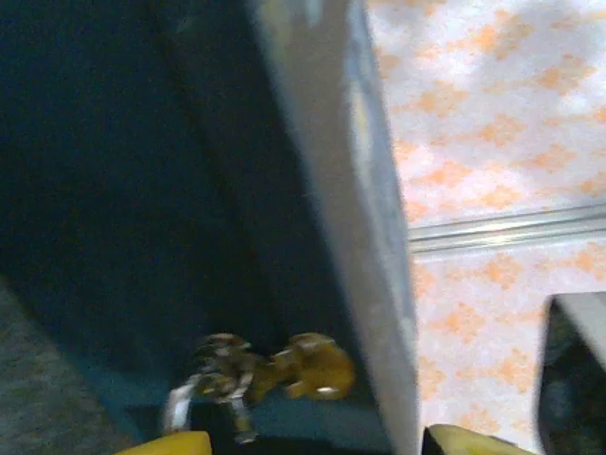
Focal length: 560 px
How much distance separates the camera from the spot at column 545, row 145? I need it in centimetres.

around 65.4 cm

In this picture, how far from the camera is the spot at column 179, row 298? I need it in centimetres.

around 11.0 cm

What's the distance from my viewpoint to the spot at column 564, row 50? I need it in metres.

around 0.529 m

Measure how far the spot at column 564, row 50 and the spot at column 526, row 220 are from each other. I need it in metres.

around 0.303 m

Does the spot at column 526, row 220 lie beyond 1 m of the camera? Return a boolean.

false

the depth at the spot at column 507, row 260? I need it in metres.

around 0.791 m

